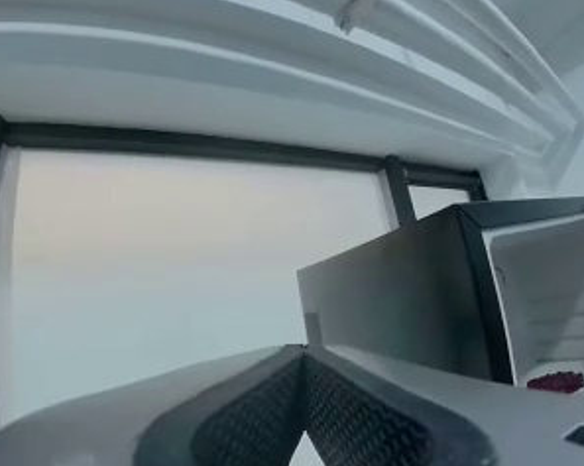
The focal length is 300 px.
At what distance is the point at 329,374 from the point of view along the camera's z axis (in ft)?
0.320

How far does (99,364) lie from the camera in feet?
2.419

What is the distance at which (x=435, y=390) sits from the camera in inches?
3.03

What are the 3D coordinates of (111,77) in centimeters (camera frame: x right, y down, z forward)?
(-49.5, -41.2, 66.9)

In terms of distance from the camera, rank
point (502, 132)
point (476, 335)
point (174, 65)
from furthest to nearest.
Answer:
point (502, 132), point (174, 65), point (476, 335)

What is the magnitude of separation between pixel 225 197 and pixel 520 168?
6.518 feet

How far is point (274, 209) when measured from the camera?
1.129 m

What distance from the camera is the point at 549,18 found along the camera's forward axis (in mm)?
1830

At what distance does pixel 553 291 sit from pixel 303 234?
2.795 ft

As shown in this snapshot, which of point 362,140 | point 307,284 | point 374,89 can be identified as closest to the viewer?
point 307,284

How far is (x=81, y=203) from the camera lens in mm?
823

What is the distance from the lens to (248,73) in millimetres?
852

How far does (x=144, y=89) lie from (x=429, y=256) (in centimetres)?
85.9

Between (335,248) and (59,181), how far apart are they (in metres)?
1.027

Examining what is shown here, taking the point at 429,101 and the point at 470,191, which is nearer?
the point at 429,101

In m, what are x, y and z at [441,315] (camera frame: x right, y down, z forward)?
(0.113, 0.065, 0.212)

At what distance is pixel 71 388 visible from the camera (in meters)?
0.684

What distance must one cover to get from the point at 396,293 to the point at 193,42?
3.036ft

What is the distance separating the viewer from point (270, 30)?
858mm

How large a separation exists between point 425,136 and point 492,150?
676mm

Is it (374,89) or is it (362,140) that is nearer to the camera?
(374,89)

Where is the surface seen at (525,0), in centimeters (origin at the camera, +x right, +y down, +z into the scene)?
(212.3, -203.5, 176.6)

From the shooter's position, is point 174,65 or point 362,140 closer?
point 174,65
